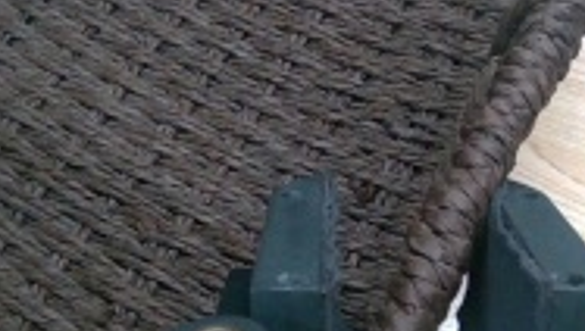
Judging by eye, the surface at (564, 154) is twenty-three centimetres from the camera.
The range from the camera to the surface at (555, 160) is twenty-two centimetres.
A string stretched from the surface at (564, 154) to the surface at (558, 307) would measure seventeen centimetres.
From where the picture was taken, the surface at (558, 307) is about seven centimetres away.
Straight-line distance, the surface at (549, 329) to the surface at (555, 160): sixteen centimetres.
Relative to the camera, the surface at (533, 157) sits at a depth of twenty-three centimetres.
